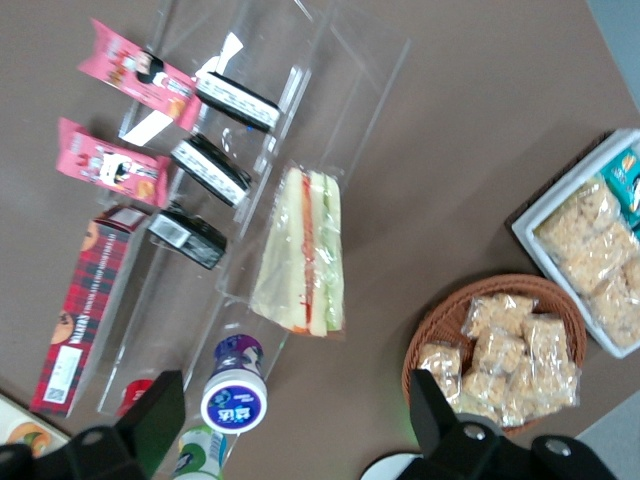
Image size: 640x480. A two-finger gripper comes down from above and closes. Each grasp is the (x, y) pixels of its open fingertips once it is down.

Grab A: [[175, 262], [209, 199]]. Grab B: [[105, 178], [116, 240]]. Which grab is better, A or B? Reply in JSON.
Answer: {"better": "A", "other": "misses"}

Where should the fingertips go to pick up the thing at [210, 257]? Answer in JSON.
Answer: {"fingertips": [[149, 211], [222, 263]]}

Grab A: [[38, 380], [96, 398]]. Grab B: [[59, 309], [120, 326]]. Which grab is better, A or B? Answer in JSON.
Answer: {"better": "B", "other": "off_balance"}

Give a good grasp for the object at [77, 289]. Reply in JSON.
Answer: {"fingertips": [[62, 301], [121, 319]]}

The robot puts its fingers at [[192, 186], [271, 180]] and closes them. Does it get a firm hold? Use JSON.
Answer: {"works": false, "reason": "blocked"}

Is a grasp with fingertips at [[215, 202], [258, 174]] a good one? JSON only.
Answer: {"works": true}

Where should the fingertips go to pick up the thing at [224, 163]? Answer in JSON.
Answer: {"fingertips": [[199, 190], [235, 149]]}

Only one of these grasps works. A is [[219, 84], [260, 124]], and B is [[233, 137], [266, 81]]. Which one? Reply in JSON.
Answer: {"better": "B", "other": "too_narrow"}

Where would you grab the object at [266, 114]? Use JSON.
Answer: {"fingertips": [[229, 129], [251, 79]]}

